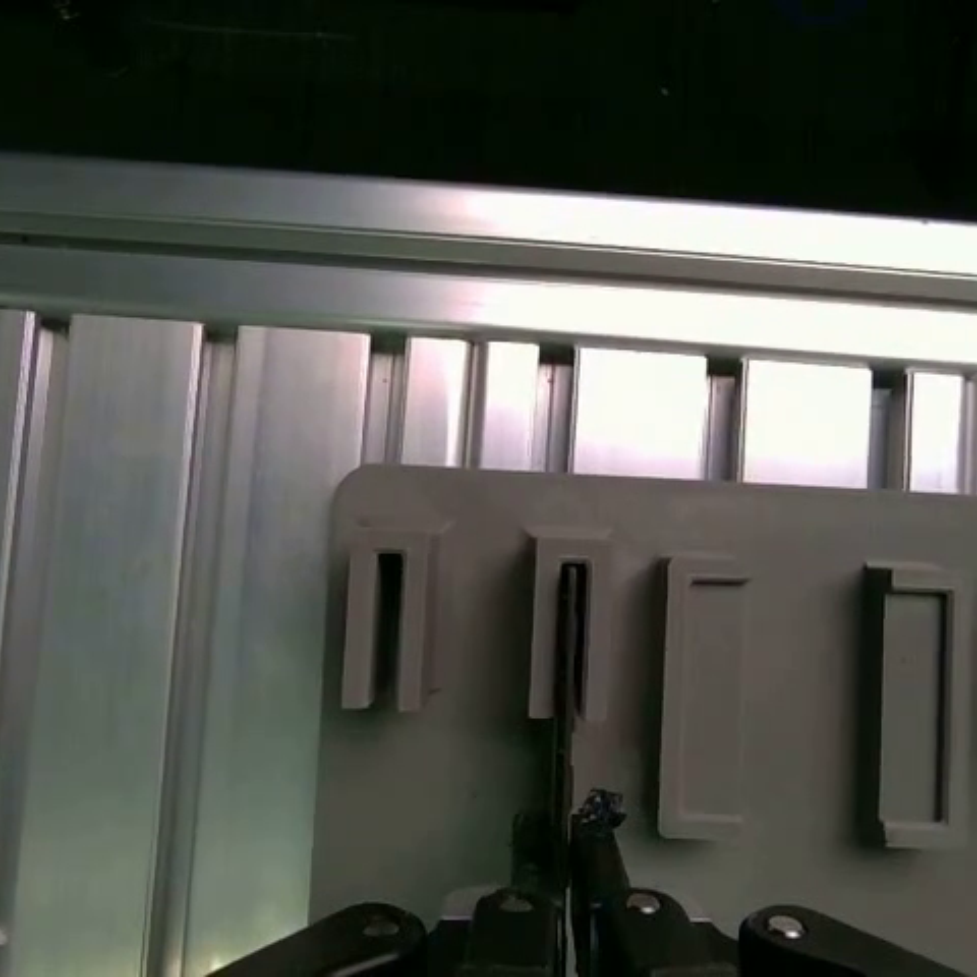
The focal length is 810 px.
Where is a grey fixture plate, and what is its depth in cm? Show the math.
Position in the image: (837, 737)
Endpoints: (736, 923), (759, 486)
Span in pixels = sqrt((759 - 736)^2 + (923 - 486)^2) = 438 px
True span ≈ 9.7 cm
Distance = focal length * true span / span in pixels = 810 * 9.7 / 438 = 17.9 cm
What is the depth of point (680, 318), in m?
0.189
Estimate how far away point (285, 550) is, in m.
0.184
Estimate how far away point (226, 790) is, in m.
0.182
